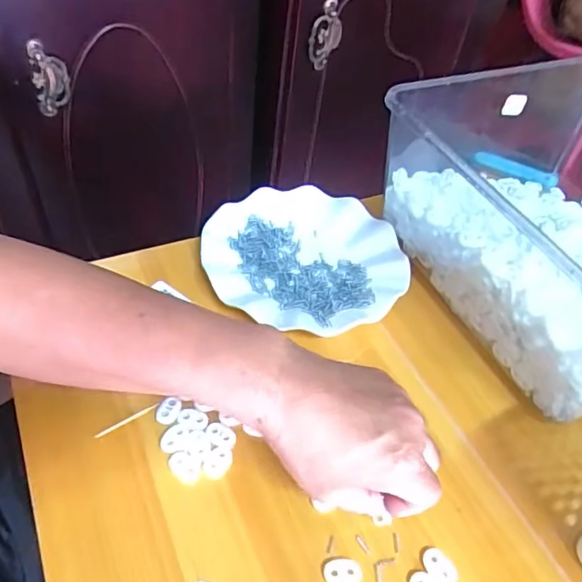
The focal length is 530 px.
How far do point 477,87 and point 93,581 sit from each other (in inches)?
20.17

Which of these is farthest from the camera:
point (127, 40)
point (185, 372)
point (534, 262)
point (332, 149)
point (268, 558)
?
point (332, 149)

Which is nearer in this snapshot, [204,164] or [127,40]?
[127,40]

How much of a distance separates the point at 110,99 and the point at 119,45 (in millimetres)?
96

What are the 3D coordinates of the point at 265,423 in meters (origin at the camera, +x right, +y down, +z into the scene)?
(-0.014, 0.074, 0.294)

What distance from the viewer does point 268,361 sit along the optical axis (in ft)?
0.983

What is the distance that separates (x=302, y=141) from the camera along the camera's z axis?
0.839 metres

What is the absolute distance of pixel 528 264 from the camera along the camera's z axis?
1.410 feet

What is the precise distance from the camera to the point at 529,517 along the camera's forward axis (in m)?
0.369

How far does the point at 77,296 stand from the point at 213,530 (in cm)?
17.3

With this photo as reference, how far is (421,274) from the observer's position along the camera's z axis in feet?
1.633

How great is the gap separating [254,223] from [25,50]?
1.117 feet

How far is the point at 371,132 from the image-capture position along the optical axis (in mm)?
1027

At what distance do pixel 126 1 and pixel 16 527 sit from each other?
0.560 meters

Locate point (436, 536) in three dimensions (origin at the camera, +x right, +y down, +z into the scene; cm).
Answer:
(9.6, 16.2, 35.0)

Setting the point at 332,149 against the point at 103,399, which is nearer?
the point at 103,399

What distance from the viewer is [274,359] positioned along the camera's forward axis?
0.302 m

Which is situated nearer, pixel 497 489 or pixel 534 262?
pixel 497 489

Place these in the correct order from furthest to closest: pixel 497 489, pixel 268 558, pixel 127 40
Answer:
pixel 127 40
pixel 497 489
pixel 268 558

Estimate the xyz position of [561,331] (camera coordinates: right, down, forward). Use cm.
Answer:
(19.3, 2.9, 38.4)

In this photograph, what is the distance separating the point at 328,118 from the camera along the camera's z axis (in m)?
0.962

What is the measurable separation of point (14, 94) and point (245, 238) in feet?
1.163

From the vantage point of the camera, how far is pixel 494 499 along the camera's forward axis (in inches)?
14.71
